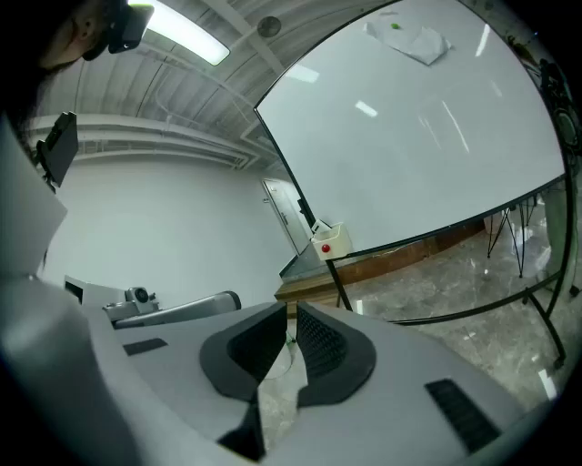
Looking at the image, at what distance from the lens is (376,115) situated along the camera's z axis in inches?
12.88

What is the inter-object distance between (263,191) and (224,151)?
1324mm

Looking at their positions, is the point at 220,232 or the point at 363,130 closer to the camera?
the point at 363,130

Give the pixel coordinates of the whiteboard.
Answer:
[409,146]

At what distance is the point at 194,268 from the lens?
4.573 ft

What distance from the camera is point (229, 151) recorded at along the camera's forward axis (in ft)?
6.74

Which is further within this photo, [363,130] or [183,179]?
[183,179]

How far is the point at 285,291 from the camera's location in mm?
2063

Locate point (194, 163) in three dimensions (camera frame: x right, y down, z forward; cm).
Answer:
(-158.2, -113.9, 185.3)

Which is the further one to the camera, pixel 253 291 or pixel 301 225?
pixel 301 225

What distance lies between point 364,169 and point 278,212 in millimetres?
2914

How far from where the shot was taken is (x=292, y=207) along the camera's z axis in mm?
4000

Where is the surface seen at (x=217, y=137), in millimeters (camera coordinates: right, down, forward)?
(-1076, -1407, 1666)

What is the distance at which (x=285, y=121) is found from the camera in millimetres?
518

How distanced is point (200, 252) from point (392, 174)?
1913 mm

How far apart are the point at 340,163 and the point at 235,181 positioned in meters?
2.51

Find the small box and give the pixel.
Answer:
[328,241]

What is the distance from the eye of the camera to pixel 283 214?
3.43 metres

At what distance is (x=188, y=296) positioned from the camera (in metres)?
1.22
